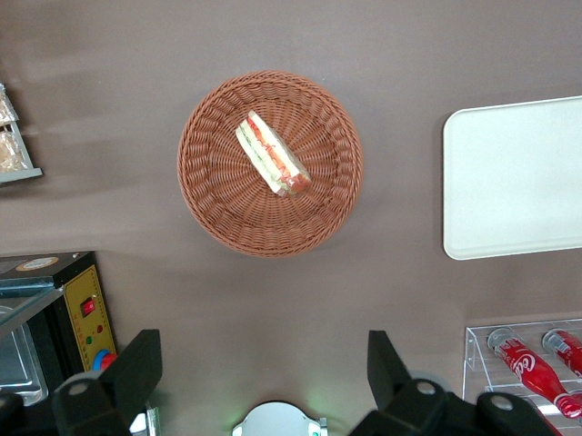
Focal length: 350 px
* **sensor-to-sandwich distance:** 499 millimetres
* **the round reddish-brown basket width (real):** 289 millimetres
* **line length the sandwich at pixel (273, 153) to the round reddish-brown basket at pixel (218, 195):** 157 millimetres
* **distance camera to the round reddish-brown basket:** 609 millimetres
